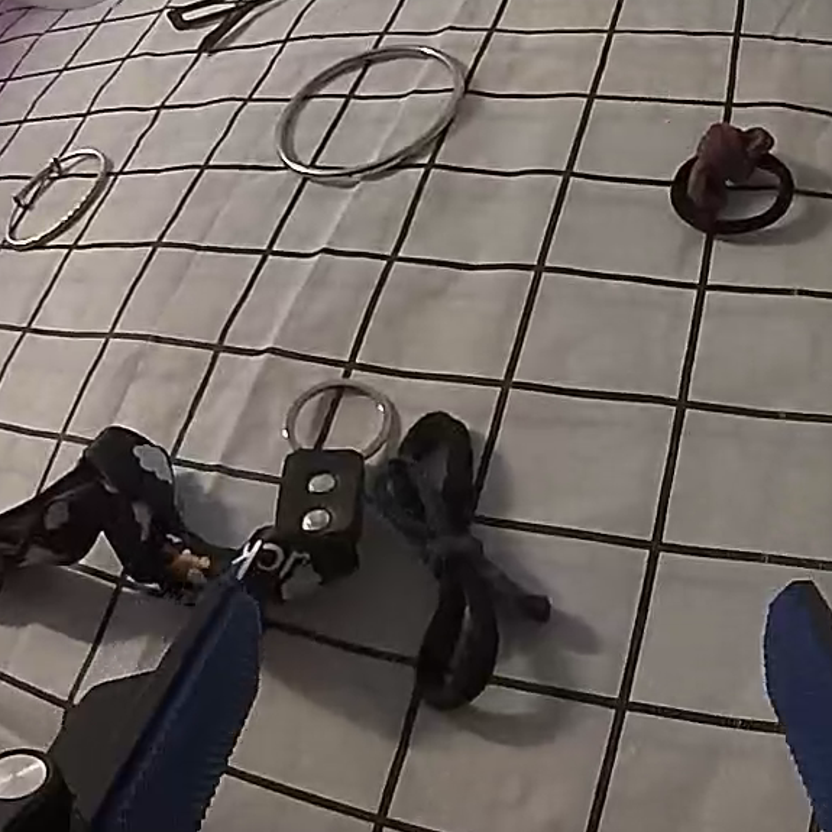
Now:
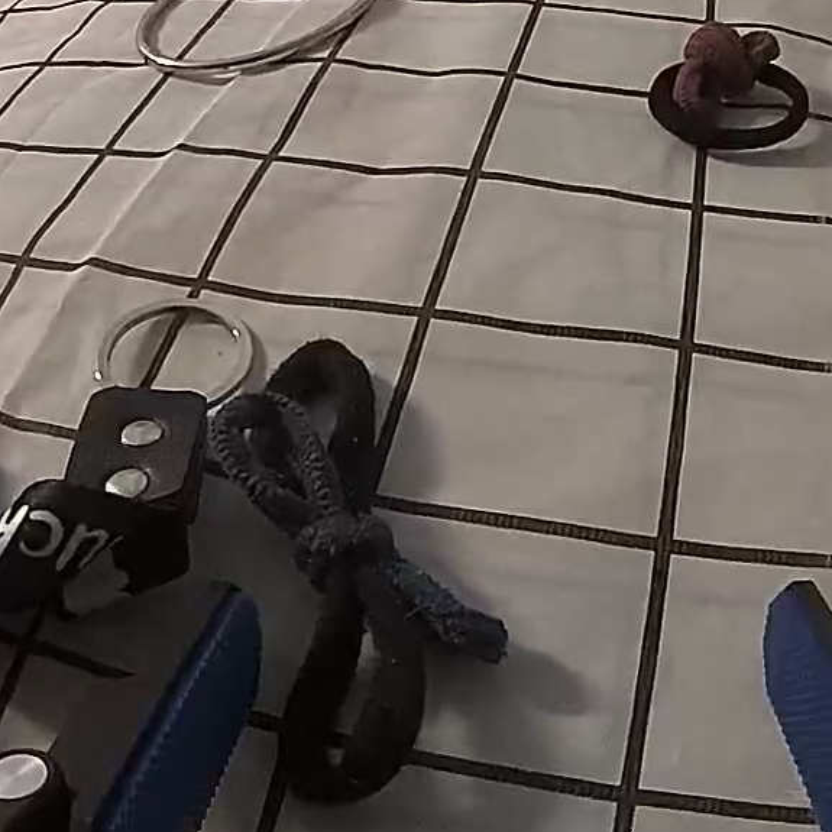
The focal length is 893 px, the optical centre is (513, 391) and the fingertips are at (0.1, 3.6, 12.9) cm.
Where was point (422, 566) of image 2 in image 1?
[499, 564]
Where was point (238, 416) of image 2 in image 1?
[382, 474]
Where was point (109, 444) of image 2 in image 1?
[302, 493]
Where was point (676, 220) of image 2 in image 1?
[684, 300]
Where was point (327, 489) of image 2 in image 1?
[440, 519]
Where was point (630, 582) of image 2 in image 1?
[632, 568]
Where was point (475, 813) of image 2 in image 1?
[526, 714]
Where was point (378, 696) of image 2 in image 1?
[472, 645]
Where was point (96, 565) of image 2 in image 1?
[301, 572]
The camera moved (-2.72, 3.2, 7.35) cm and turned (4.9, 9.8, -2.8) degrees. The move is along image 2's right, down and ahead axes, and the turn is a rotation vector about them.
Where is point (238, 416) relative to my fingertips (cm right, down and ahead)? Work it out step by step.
Match in image 1: (382, 474)
Lens distortion: small
Corrected for the turn = (382, 474) rotated by (-4.9, -9.8, 2.8) degrees = (212, 546)
Shift in y = 546 - 416 = 130 px
Pixels from centre = 546 - 391 = 155 px
Depth = (focal length * move down - pixels from centre * move ahead) / shift = (893 * 3.2 - 155 * 7.35) / 130 = (2857.6 - 1139.25) / 130 = 1718.35 / 130 = 13.2 cm
Right of the camera = (x - centre x) * depth / focal length = (238 - 513) * 13.2 / 893 = -4.1 cm
Down from the camera = (y - centre y) * depth / focal length = (416 - 391) * 13.2 / 893 = 0.4 cm
From the fingertips = (right, down, depth) - fingertips = (-4.1, 0.4, 13.2) - (0.1, 3.6, 12.9) = (-4.2, -3.2, 0.3) cm
Between the fingers? no
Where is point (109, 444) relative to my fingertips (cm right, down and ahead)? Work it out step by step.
Match in image 1: (302, 493)
Lens distortion: large, but it has little effect on this depth
Corrected for the turn = (302, 493) rotated by (-4.9, -9.8, 2.8) degrees = (121, 565)
Shift in y = 565 - 444 = 121 px
Pixels from centre = 565 - 391 = 174 px
Depth = (focal length * move down - pixels from centre * move ahead) / shift = (893 * 3.2 - 174 * 7.35) / 121 = (2857.6 - 1278.9) / 121 = 1578.7 / 121 = 13.0 cm
Right of the camera: about -6.4 cm
Down from the camera: about 0.9 cm
From the fingertips = (right, down, depth) - fingertips = (-6.4, 0.9, 13.0) - (0.1, 3.6, 12.9) = (-6.5, -2.7, 0.1) cm
Between the fingers? no
